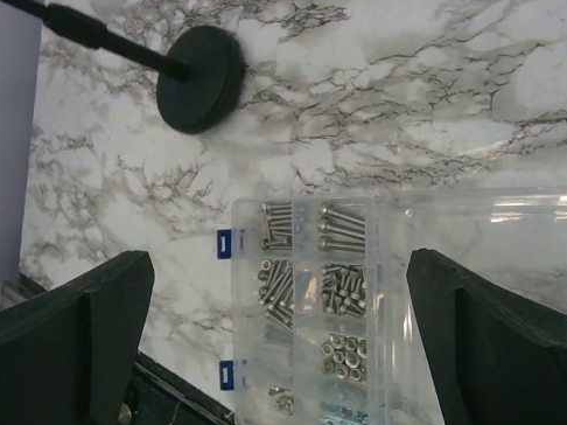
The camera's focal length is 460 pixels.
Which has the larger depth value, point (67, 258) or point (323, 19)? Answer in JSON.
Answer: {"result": "point (67, 258)"}
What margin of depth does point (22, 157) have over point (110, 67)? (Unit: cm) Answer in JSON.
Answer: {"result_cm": 17.2}
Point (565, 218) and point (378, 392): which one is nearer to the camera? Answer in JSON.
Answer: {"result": "point (565, 218)"}
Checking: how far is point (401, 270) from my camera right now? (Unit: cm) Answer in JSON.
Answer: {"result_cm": 34.2}
